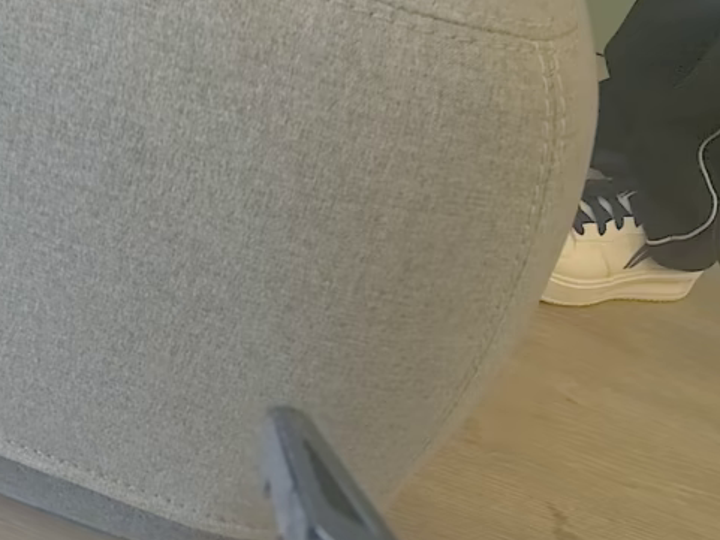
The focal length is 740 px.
Prompt: Based on this photo, what's the distance between point (x=171, y=326) and point (x=288, y=159)? Give it in centimeters.
Response: 7.2 centimeters.

Prompt: Based on this photo, what's the distance between point (x=192, y=156) and point (x=581, y=114)? Give it in centimeters.
Response: 13.3 centimeters.

Prompt: Based on this photo, what's the distance between point (x=114, y=361) and point (x=45, y=386)? Give it in centimeters.
Response: 3.7 centimeters.

